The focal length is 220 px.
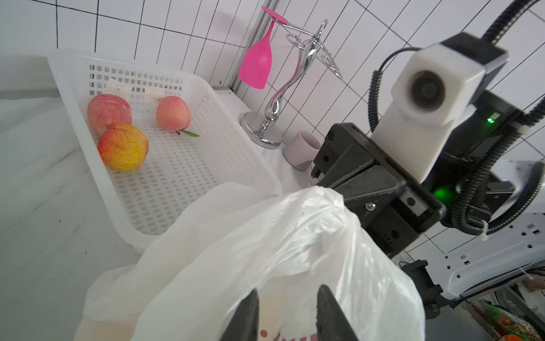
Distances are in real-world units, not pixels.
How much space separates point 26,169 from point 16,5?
0.226 meters

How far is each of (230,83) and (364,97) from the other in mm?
483

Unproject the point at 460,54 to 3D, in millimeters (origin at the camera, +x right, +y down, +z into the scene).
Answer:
(101, -58, 114)

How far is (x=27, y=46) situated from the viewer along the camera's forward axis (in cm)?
36.8

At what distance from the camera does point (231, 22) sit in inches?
25.49

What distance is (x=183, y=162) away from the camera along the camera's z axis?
18.35 inches

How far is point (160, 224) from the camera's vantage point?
1.162 feet

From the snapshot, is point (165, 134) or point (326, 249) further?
point (165, 134)

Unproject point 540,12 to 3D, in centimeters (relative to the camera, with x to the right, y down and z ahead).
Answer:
(55.9, -30.9, 43.9)

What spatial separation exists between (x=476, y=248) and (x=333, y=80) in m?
0.525

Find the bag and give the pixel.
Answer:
(260, 244)

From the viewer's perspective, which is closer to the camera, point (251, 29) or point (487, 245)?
point (487, 245)

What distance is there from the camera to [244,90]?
0.834m

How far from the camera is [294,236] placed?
0.103 metres

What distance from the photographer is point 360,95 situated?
0.655 m

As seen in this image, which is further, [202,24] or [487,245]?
[202,24]

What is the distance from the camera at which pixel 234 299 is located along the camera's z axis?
8.8 cm

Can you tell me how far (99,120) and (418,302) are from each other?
1.527 ft
